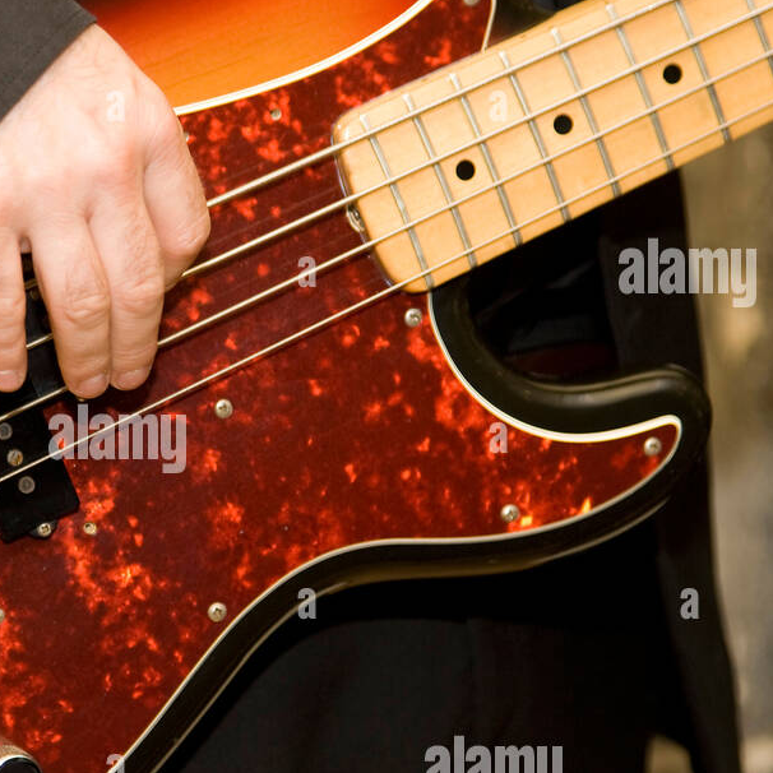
point-to-point distance the spot at pixel (637,304)–the bass string at (198,383): 17 cm
the fret wire at (487,160) distance from viewpoint: 72 cm
the bass string at (198,383) z distance from camera: 70 cm
the spot at pixel (515,661) distance from lens: 79 cm
camera depth of the spot at pixel (0,461): 68 cm
depth at the spot at pixel (637,304): 75 cm
